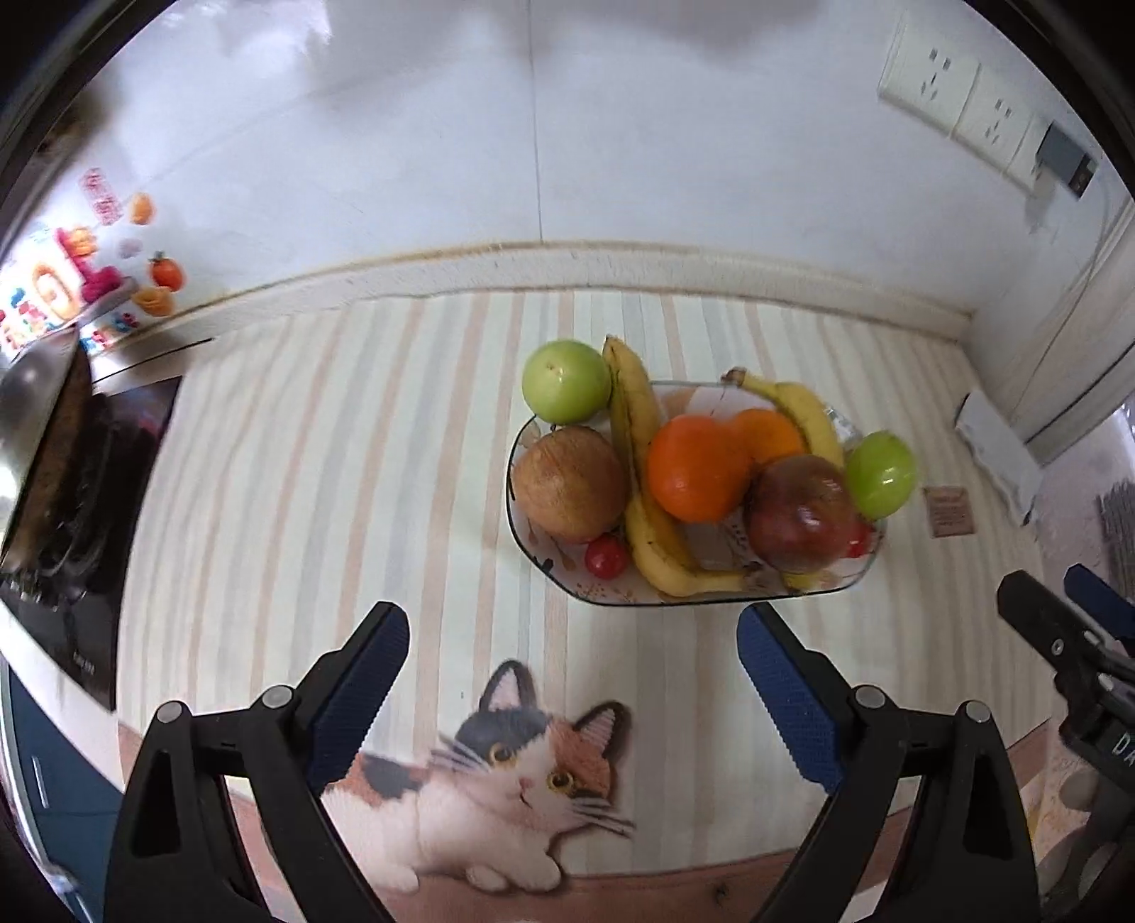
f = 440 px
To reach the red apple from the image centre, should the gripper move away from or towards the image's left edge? away from
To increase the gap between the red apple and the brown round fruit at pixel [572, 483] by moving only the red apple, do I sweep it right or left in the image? right
